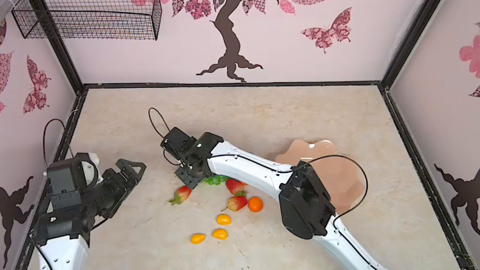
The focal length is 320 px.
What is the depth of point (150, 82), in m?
1.273
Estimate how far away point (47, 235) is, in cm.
51.6
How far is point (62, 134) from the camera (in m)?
1.154
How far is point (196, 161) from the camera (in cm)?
70.3
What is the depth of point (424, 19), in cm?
102.8
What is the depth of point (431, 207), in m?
0.927
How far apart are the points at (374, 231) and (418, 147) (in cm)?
38.8
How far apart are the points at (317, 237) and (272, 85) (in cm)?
72.7
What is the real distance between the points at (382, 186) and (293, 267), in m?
0.371
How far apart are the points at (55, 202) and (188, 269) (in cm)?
40.2
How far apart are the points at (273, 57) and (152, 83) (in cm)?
47.9
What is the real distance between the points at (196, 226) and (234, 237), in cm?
11.0
